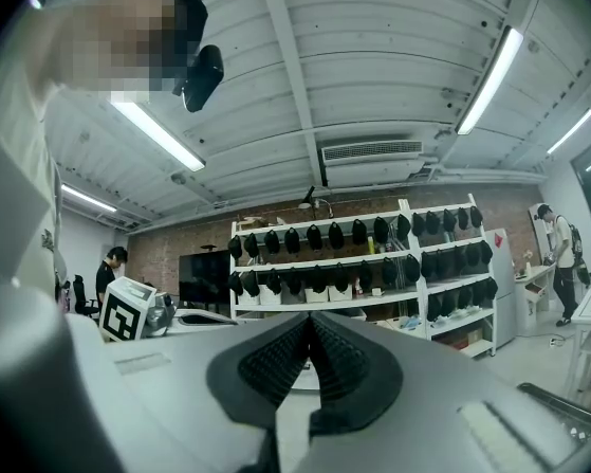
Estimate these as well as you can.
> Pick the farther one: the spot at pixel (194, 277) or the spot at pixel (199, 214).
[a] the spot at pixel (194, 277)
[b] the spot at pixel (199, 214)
b
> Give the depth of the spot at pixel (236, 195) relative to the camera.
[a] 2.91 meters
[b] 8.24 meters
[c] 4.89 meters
a
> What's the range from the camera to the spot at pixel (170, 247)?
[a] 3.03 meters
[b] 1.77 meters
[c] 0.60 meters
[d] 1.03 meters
a
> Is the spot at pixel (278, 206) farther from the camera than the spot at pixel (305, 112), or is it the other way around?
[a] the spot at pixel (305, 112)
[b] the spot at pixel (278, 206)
b
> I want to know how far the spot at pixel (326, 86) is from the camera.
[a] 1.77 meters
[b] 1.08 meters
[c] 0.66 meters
b
